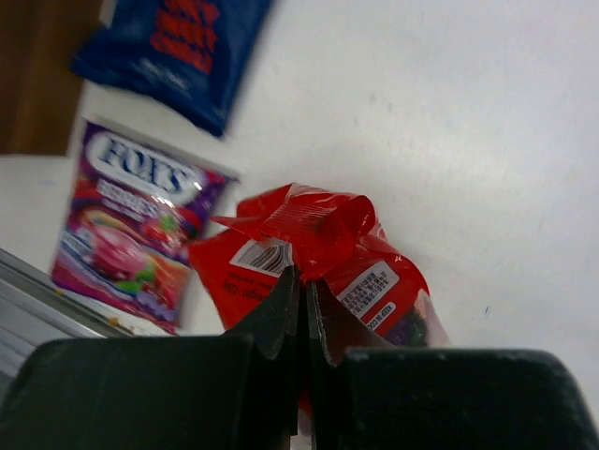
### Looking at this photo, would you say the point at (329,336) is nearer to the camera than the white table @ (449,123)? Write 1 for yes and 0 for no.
1

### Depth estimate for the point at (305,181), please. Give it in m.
0.291 m.

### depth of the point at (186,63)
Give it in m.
0.281 m.

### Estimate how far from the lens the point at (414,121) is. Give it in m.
0.271 m.

